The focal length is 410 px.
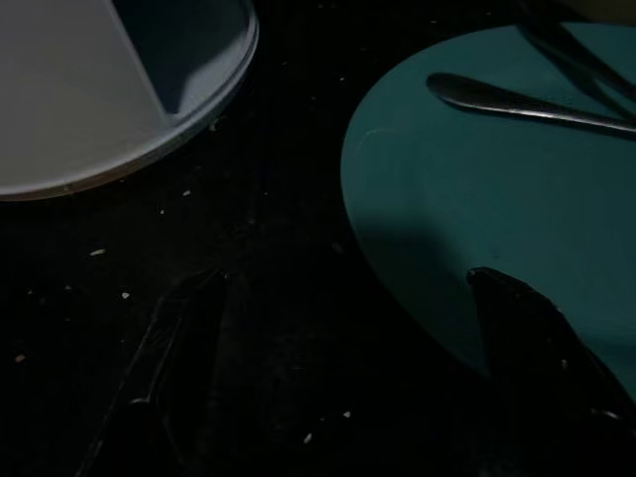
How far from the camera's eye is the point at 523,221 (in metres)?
0.162

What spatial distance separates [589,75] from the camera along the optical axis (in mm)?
215

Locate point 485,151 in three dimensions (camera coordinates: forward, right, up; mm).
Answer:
(186, 75, 38)

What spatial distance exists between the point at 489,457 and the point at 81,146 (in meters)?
0.200

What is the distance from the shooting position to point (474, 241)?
0.156m

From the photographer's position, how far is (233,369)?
14.0 cm

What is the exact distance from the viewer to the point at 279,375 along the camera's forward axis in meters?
0.138

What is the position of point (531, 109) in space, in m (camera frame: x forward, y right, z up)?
(0.191, 0.098, 0.059)

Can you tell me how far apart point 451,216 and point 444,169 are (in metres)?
0.026

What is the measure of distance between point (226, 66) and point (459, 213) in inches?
5.48

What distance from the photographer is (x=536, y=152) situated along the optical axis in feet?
0.607

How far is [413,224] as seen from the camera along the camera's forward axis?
161 mm

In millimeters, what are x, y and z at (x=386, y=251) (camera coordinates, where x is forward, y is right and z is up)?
(152, 24, -6)

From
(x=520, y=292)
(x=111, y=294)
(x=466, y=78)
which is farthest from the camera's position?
(x=466, y=78)

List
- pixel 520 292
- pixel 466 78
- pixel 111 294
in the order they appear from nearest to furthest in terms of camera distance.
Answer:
pixel 520 292, pixel 111 294, pixel 466 78

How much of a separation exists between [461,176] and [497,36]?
11.0cm

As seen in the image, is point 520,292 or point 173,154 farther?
point 173,154

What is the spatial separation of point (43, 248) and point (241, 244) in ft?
0.294

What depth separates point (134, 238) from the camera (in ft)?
0.572

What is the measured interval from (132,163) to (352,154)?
0.338 ft

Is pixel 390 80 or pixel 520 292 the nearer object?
pixel 520 292

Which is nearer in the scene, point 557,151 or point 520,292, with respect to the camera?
point 520,292

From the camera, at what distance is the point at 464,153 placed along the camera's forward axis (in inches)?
7.31
